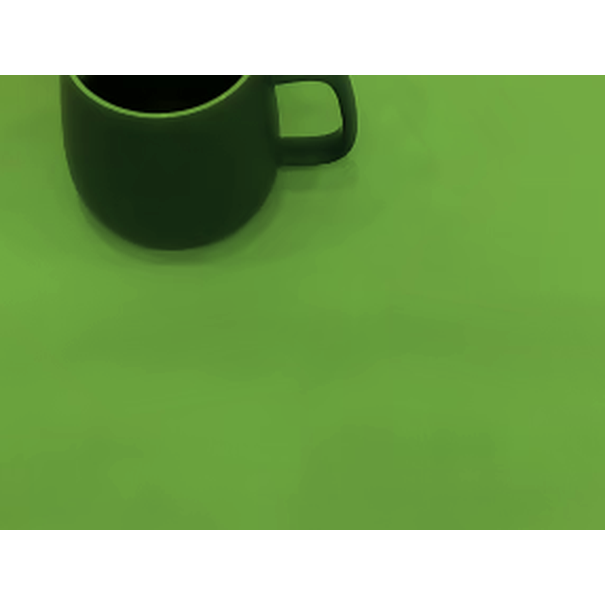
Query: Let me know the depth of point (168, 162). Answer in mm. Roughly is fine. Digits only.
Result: 534
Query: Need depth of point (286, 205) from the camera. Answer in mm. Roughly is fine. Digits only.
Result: 602
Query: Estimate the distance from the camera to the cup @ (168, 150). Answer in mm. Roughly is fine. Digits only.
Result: 528
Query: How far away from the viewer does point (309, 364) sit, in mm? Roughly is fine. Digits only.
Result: 554
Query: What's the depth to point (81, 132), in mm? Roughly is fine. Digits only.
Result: 545
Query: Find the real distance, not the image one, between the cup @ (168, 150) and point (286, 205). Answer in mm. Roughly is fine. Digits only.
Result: 89
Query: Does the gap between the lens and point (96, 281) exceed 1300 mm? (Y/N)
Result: N.
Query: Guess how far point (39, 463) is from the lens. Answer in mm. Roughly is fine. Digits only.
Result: 522
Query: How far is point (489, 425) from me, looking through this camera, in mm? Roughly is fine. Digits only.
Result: 541
